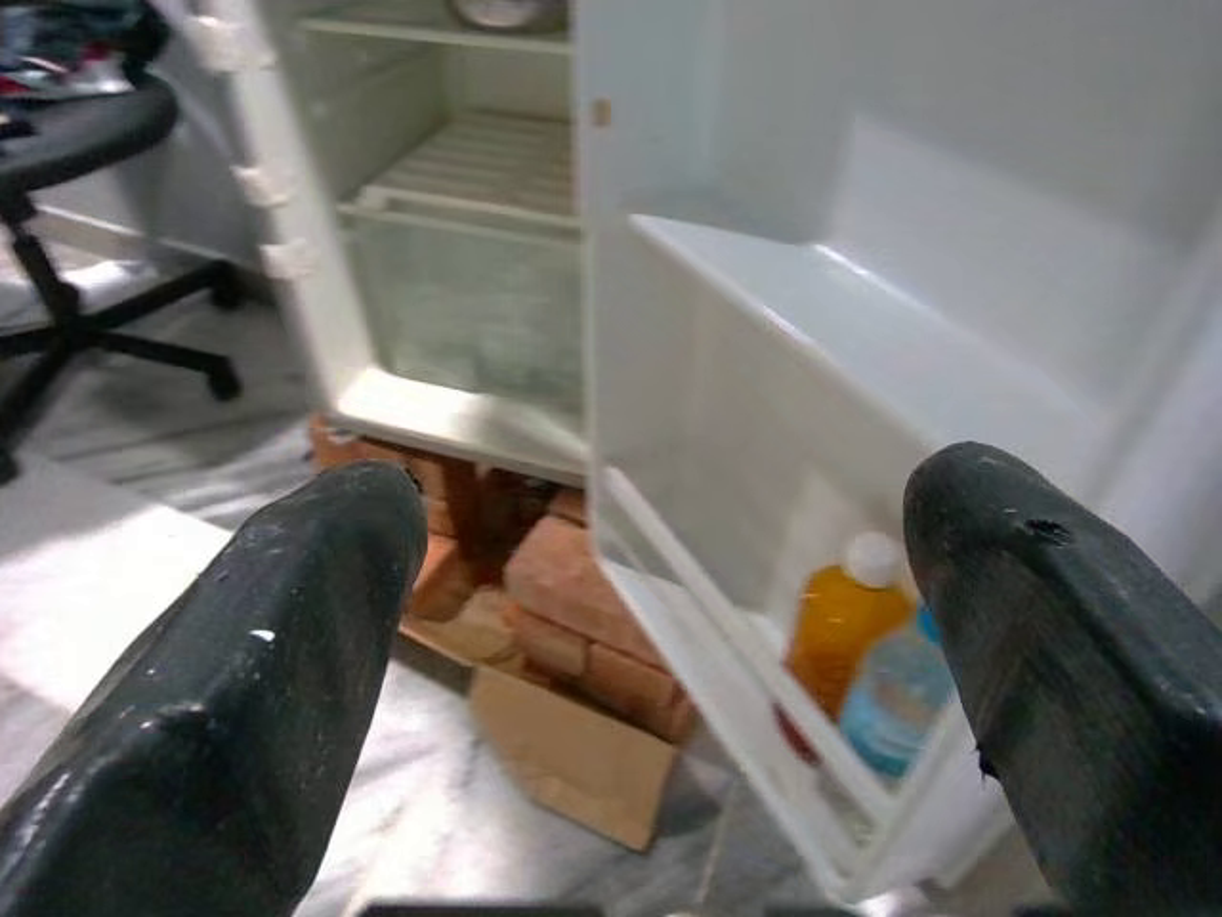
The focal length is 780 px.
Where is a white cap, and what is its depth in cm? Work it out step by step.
Location: (871, 554)
Edges: (847, 552), (898, 567)
Apparent size = √((898 − 847)² + (567 − 552)²) = 53 px
Real size ≈ 2.8 cm
Depth = focal length × real size / apparent size = 780 × 2.8 / 53 = 41.2 cm
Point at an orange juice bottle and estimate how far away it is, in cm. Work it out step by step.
Location: (854, 602)
Edges: (806, 587), (877, 639)
Apparent size = √((877 − 806)² + (639 − 587)²) = 88 px
Real size ≈ 5.1 cm
Depth = focal length × real size / apparent size = 780 × 5.1 / 88 = 45.2 cm
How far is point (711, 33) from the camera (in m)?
0.431
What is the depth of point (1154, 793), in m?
0.059
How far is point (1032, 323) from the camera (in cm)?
33.2
